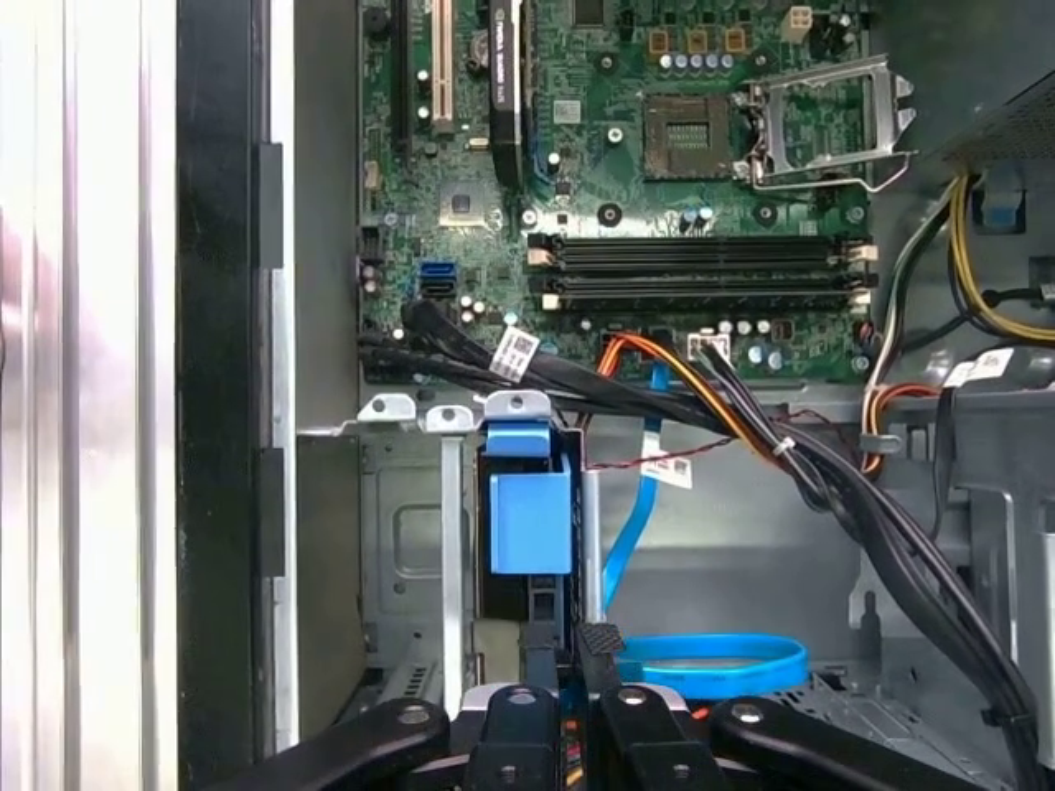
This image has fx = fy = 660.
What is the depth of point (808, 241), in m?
0.307
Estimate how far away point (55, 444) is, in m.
0.335
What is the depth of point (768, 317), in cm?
30.9
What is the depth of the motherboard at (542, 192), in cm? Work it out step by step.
Real span ≈ 24.3 cm
Edge pixels: (361, 192), (866, 192)
Span in the image = 866 - 361 = 505 px
Distance = focal length * real span / span in the image = 660 * 24.3 / 505 = 31.8 cm
